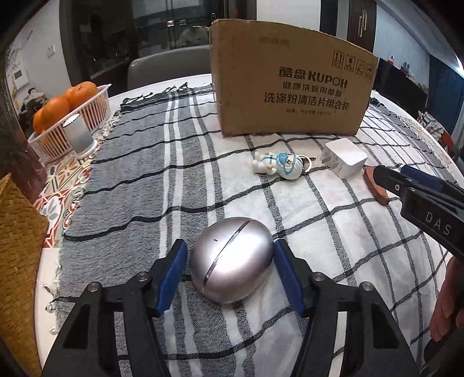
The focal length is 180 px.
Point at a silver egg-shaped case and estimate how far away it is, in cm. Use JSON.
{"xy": [232, 261], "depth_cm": 9.9}
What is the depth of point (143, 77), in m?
0.48
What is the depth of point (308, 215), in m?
0.15
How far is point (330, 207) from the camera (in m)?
0.15
